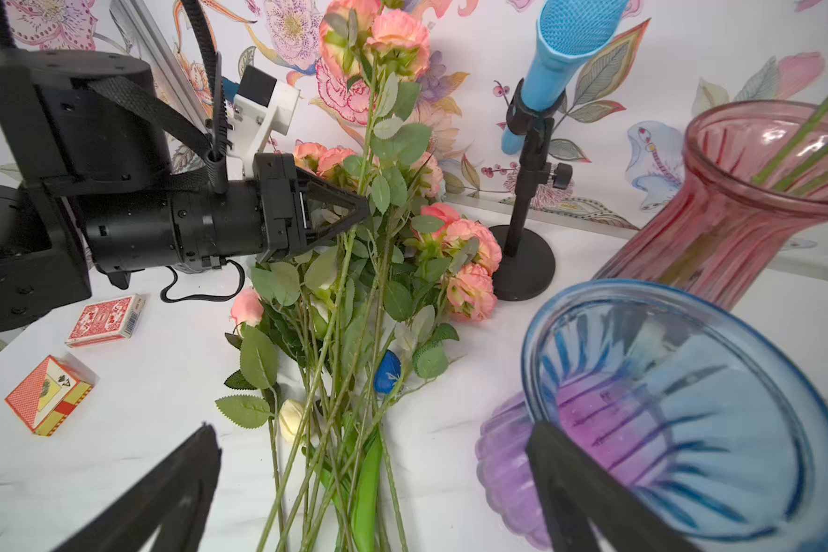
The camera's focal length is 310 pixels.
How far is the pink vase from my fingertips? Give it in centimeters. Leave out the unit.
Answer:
27.8
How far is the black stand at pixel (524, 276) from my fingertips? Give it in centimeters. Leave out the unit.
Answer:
35.8
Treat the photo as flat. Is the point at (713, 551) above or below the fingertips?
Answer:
below
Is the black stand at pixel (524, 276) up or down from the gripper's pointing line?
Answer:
down
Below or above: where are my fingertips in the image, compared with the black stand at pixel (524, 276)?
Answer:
below
